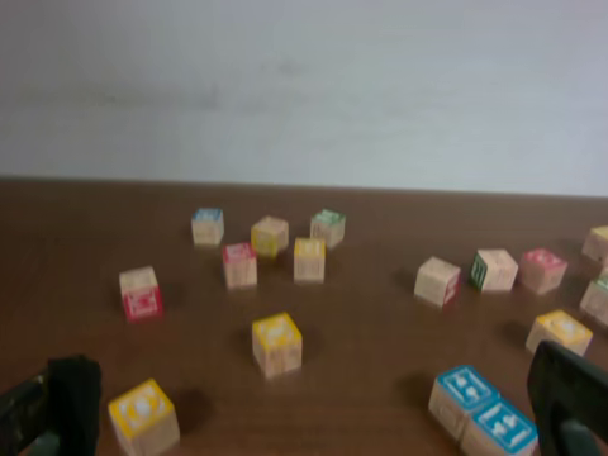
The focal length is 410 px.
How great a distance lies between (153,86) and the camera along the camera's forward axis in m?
0.583

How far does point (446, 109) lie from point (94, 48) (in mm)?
496

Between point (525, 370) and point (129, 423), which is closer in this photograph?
point (129, 423)

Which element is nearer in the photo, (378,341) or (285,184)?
(378,341)

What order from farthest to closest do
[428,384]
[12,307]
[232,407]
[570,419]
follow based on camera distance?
1. [12,307]
2. [428,384]
3. [232,407]
4. [570,419]

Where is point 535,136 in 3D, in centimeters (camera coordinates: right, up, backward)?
(33.2, 13.2, -58.9)

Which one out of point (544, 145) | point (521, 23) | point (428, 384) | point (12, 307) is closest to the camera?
point (428, 384)

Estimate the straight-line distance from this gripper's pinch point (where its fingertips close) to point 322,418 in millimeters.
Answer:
214

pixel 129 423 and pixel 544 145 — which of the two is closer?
pixel 129 423

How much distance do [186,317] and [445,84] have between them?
0.450 m

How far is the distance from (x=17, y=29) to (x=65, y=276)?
378 mm

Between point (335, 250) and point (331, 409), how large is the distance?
216 millimetres

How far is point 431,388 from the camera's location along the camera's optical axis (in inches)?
12.15

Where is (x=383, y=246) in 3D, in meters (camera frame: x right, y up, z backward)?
(0.094, -0.022, -0.488)

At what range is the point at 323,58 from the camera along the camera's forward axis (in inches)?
21.82

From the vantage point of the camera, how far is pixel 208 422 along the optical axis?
0.279 meters

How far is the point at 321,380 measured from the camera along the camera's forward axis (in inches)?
12.33

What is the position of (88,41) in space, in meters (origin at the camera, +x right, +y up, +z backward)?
(-0.296, 0.256, -0.558)

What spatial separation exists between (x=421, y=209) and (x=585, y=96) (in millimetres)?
270

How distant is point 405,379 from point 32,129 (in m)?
0.642

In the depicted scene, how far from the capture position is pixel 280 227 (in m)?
0.463

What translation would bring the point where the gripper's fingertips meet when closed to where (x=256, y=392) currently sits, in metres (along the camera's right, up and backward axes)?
(-0.034, -0.087, -0.207)

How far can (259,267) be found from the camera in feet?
1.459

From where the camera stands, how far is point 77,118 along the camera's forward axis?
24.06 inches

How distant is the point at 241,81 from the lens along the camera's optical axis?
573 mm

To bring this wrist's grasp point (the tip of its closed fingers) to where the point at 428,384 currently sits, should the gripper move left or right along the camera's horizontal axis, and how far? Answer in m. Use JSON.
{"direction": "right", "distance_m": 0.096}

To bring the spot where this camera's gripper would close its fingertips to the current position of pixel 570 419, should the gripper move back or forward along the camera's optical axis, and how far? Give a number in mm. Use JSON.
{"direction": "back", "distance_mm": 18}
